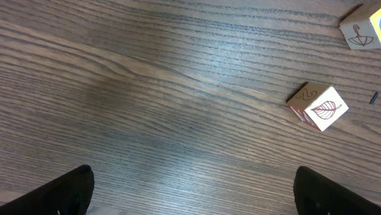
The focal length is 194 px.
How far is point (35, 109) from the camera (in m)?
0.177
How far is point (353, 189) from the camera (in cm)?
22.7
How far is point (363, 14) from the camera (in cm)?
16.0
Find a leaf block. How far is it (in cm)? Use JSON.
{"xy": [321, 108], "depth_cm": 16.6}
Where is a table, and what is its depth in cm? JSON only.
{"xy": [149, 89], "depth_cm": 18.1}
